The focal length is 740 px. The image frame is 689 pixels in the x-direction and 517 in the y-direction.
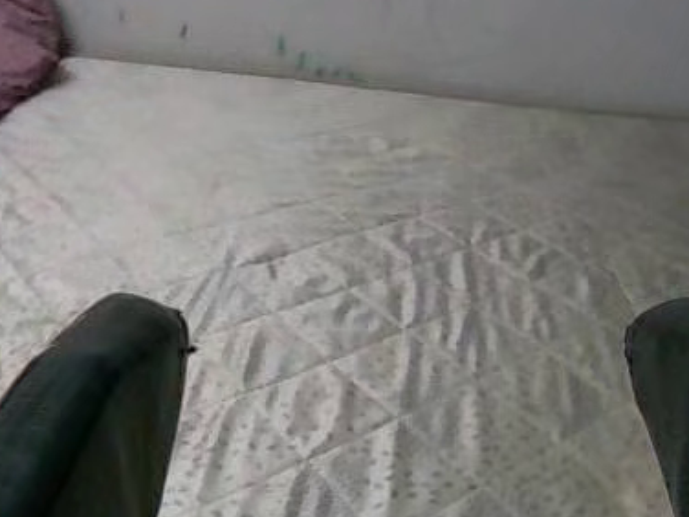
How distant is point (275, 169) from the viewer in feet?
3.552

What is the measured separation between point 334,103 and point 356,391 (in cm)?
74.4

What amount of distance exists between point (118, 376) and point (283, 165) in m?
1.026

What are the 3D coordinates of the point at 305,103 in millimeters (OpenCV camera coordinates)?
(-69, -269, 1312)

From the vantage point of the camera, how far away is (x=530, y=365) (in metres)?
0.741

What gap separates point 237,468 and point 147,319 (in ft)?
1.776

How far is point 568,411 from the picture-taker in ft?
2.254

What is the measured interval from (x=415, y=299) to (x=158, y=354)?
74.1 cm

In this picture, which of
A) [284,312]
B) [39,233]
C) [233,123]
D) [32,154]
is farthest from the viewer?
[233,123]

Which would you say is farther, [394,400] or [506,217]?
[506,217]

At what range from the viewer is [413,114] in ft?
4.266

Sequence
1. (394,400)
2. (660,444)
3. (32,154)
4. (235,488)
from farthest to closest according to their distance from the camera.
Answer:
(32,154), (394,400), (235,488), (660,444)

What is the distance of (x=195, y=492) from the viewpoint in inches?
22.79

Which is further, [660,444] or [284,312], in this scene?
[284,312]

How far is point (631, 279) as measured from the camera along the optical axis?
889mm

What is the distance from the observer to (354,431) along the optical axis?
646 mm

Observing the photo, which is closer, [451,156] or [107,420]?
[107,420]

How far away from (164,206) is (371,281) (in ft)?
0.988

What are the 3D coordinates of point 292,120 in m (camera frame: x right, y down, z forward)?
(-0.087, -0.228, 1.244)

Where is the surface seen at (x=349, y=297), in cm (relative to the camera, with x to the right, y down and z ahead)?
(0.4, 4.3, 81.8)

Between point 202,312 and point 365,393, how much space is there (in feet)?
0.659

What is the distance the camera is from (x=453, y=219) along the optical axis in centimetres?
98.6

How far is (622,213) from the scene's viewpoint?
1.029 meters
